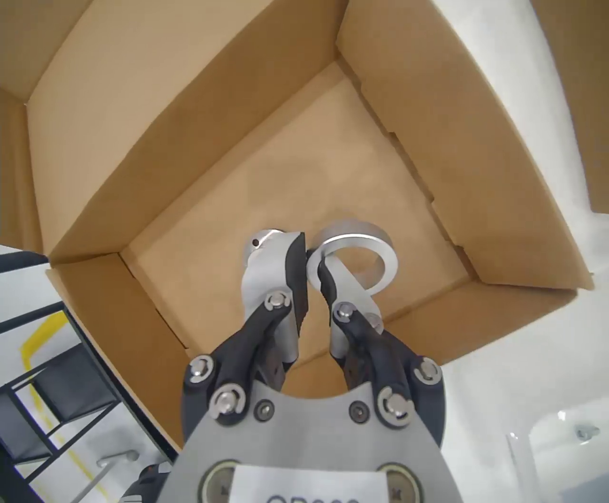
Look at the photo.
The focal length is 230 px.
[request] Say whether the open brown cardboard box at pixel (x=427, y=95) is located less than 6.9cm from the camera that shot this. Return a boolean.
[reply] False
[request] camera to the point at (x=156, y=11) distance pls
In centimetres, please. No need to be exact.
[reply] Maybe 14cm.
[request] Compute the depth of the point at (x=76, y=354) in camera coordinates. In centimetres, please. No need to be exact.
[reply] It's 117cm away.
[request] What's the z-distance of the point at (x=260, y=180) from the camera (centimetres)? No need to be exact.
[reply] 19cm or so.
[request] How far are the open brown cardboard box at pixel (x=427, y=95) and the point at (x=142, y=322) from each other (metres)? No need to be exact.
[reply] That's roughly 0.29m.
